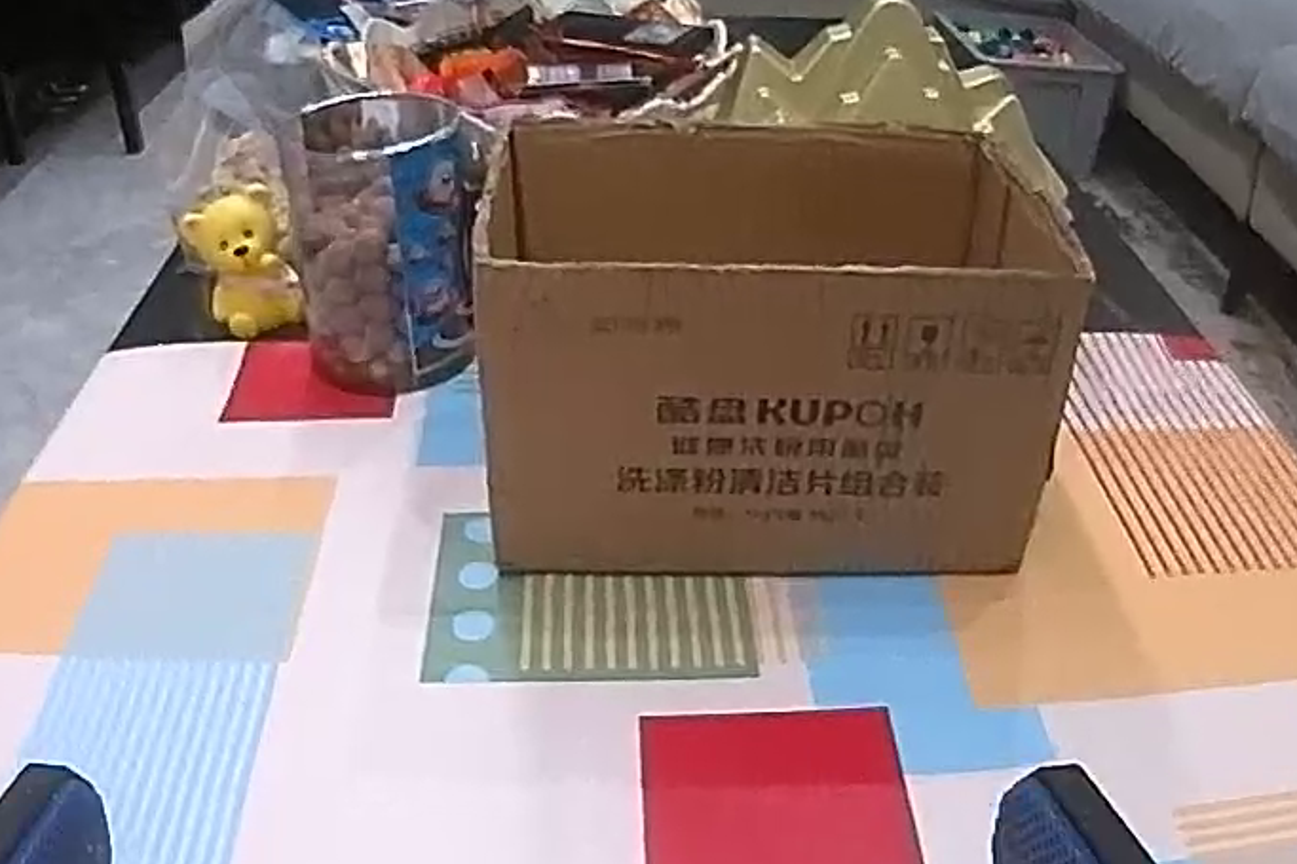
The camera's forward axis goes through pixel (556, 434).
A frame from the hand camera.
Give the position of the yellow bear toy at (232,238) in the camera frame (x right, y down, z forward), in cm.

(-18.6, -12.5, 65.6)

